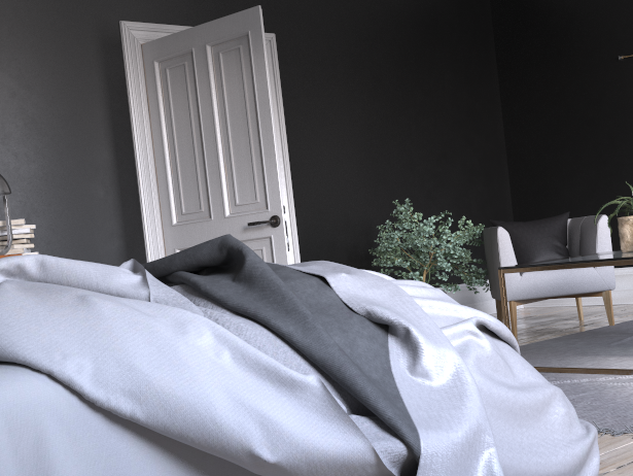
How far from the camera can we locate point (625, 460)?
2854 mm

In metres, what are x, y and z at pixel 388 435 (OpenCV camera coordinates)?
(0.16, 0.45, 2.05)

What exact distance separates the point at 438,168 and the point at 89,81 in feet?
11.6

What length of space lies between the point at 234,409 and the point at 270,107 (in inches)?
163

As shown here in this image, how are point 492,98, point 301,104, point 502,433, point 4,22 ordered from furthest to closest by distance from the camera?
point 492,98 > point 301,104 > point 4,22 > point 502,433

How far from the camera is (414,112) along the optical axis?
329 inches

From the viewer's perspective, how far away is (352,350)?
86.6 inches

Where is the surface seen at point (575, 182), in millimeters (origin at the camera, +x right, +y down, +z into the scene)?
(2393, -504, 8604)

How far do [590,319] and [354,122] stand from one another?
99.0 inches

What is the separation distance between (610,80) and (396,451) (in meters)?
6.95

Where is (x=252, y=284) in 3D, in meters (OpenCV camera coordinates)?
(-0.16, 0.12, 2.31)

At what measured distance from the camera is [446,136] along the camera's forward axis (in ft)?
28.2

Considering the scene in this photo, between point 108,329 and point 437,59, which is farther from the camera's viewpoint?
point 437,59

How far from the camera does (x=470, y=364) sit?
7.61 feet

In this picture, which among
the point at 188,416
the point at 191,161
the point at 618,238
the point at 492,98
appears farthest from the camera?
the point at 492,98

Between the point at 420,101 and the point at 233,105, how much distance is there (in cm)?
277

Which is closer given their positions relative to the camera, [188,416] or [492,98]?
[188,416]

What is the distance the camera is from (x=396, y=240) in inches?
288

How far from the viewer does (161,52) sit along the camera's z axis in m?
6.43

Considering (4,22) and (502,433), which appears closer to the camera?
(502,433)

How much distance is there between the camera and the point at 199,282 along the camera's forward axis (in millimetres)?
2355

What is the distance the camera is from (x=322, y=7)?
7722mm

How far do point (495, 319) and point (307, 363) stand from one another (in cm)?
70
